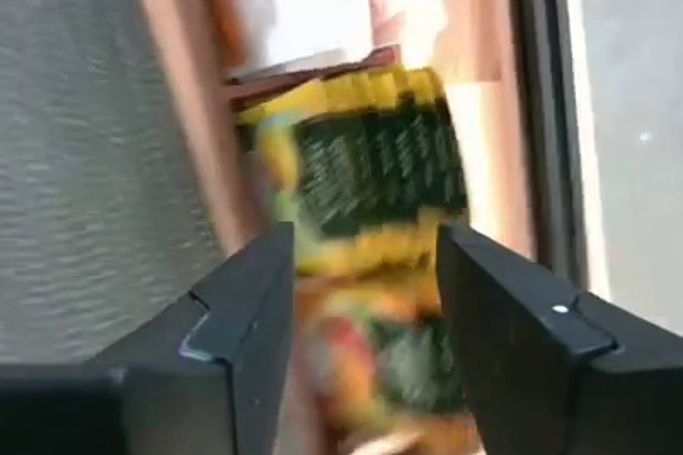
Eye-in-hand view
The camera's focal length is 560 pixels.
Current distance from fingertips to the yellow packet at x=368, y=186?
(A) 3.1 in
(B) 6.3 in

(A)

